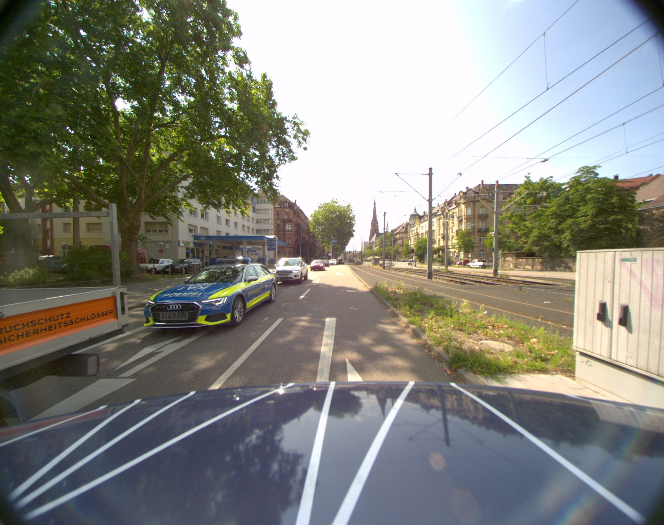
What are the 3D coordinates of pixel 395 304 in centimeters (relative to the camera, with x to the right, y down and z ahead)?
(210, 130, 781)

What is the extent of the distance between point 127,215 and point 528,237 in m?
44.9

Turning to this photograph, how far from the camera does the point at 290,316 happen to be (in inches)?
271

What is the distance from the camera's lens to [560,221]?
91.7 ft

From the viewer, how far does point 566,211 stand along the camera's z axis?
90.9 feet

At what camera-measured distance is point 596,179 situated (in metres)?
26.7

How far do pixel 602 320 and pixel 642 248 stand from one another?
39.3m

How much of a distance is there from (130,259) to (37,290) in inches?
306

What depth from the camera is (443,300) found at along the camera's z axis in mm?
8327

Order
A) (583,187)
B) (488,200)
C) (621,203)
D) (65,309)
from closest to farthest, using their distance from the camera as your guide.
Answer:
(65,309) → (621,203) → (583,187) → (488,200)

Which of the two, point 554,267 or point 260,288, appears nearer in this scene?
point 260,288

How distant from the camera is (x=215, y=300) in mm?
4922

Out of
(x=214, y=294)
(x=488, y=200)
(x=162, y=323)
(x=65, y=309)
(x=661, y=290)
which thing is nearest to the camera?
(x=661, y=290)

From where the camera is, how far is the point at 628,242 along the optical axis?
25.0 meters

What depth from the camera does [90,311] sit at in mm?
2111

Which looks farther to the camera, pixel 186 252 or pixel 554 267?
pixel 186 252

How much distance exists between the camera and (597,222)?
82.9 feet

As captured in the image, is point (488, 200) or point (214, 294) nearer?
point (214, 294)

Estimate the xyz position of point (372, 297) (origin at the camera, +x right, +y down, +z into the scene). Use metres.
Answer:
(1.61, 1.33, 9.53)

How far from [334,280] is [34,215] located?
23.2m

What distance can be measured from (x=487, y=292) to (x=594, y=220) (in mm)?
27297

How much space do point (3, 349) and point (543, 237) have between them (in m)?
41.0

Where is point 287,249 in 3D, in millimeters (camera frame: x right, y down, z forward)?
(-12807, -4403, 64723)
